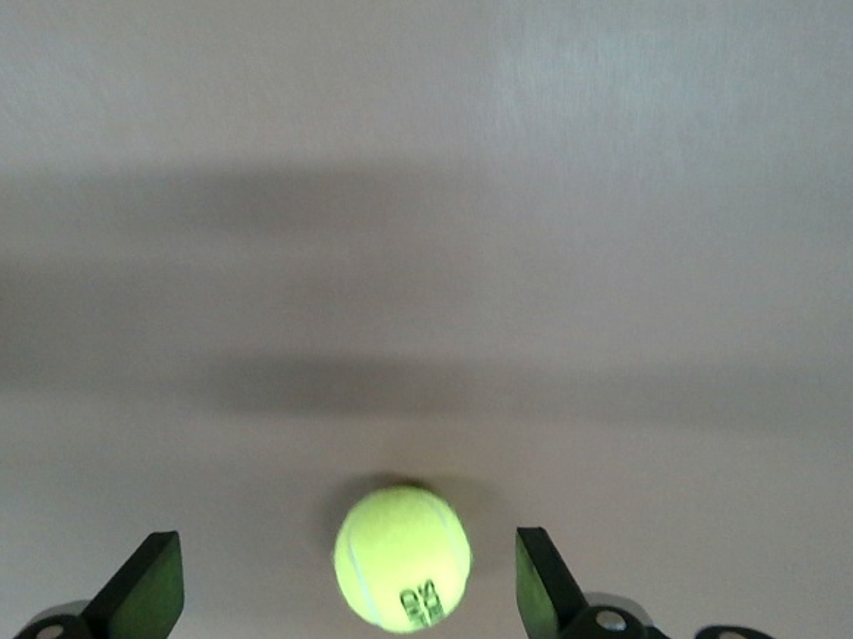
Aligning the fingers with the tennis ball at x=401, y=550, as seen in the wrist camera, takes a vertical move of 2 inches down.
With the gripper as reference, the tennis ball at x=401, y=550 sits to the right.
To be level with the tennis ball at x=401, y=550, the gripper must still advance 4 inches.
